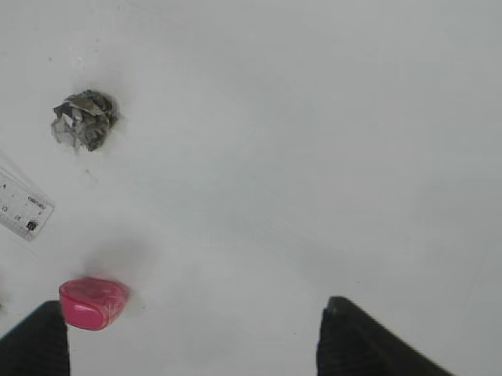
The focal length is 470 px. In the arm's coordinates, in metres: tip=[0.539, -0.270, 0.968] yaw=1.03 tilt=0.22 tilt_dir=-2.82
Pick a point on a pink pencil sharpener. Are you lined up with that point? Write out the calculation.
Pink pencil sharpener: pixel (92, 302)
Spot straight below the gripper: (234, 175)
Offset right in the image ≈ -0.081 m
Offset up in the image ≈ -0.072 m
Image right, in the arm's axes = (cos(yaw), sin(yaw)) = (cos(1.03), sin(1.03)) = (0.515, 0.857)
Image up, in the arm's axes = (-sin(yaw), cos(yaw)) = (-0.857, 0.515)
Move = offset right × image right + offset up × image up = -0.081 × (0.515, 0.857) + (-0.072) × (-0.857, 0.515) = (0.020, -0.106) m
Target = tip + move = (0.539, -0.270) + (0.020, -0.106) = (0.559, -0.376) m
Distance to move = √(0.020² + (-0.106)²) = 0.108 m
Lined up (within 0.02 m)? 0.108 ≥ 0.02, so no
